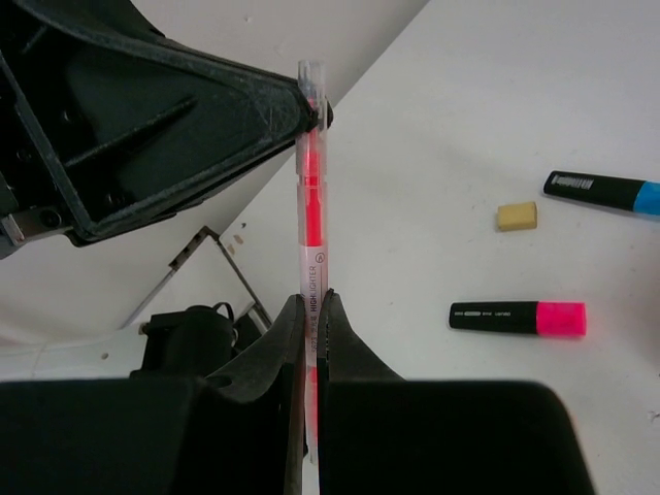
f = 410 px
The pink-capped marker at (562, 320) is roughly 2.5 cm across.
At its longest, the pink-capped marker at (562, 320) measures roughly 10.3 cm.
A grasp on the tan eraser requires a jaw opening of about 2.4 cm.
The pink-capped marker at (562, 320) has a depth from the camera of 30.3 cm.
